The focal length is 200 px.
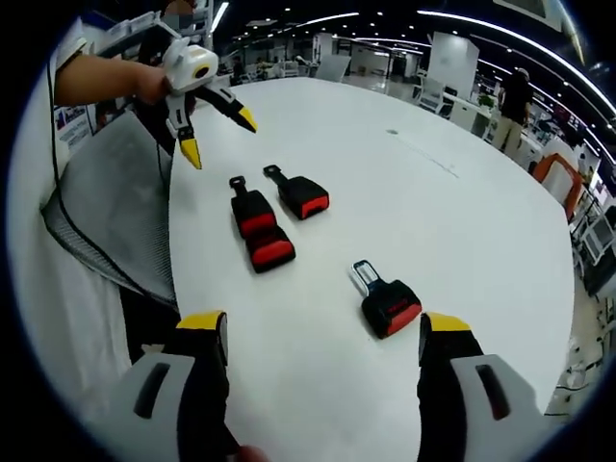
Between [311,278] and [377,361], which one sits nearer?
[377,361]

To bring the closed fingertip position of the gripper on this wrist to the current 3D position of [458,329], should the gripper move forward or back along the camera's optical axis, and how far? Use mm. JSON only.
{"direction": "back", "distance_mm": 66}

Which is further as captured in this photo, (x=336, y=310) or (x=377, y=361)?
(x=336, y=310)

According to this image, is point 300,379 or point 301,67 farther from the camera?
point 301,67

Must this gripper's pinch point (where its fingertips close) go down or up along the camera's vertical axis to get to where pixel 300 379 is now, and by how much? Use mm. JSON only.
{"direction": "down", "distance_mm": 75}

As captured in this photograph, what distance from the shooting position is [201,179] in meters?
0.365

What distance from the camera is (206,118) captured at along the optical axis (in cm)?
68.0

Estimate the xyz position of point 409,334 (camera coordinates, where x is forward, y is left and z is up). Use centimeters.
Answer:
(18.3, -10.4, -11.1)

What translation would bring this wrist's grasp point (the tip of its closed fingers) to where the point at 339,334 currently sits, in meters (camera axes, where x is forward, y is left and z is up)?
(0.061, -0.022, -0.041)

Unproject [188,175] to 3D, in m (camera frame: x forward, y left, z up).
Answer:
(0.374, 0.274, 0.123)

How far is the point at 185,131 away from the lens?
235mm

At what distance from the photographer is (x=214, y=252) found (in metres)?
0.250

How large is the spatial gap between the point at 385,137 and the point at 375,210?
0.317 m

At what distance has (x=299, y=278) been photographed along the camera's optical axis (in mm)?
231

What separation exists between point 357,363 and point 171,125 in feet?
1.267

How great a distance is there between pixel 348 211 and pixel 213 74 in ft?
0.997

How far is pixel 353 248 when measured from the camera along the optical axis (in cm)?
26.4

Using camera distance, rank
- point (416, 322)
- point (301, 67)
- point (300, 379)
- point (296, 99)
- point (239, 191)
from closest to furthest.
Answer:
1. point (300, 379)
2. point (416, 322)
3. point (239, 191)
4. point (296, 99)
5. point (301, 67)

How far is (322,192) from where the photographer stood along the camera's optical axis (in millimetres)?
286

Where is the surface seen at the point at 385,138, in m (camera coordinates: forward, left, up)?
(0.504, -0.202, 0.263)

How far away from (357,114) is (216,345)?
2.410 feet

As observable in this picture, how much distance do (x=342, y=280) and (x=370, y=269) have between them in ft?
0.117

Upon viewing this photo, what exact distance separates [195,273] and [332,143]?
1.319 feet

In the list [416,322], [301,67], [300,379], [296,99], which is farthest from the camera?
[301,67]

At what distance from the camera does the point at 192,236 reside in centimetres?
26.6

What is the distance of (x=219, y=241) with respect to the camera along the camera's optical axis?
26.3cm

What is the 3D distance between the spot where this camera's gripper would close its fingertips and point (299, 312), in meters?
0.082
